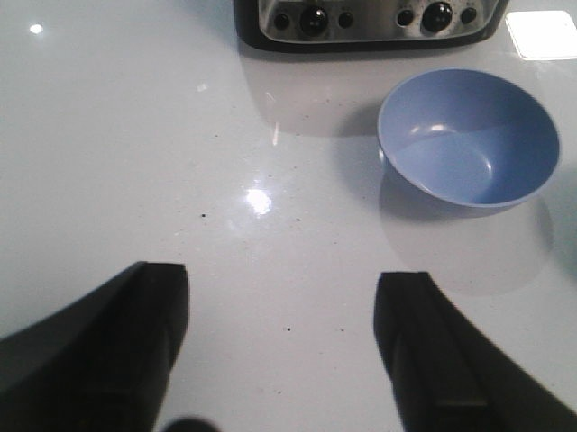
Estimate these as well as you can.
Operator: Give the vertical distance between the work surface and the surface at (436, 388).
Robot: 240 mm
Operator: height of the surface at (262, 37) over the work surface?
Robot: 32 mm
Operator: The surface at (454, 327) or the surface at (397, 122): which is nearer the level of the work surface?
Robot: The surface at (397, 122)
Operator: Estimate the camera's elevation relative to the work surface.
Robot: 320 mm
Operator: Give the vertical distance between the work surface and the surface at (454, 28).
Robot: 37 mm
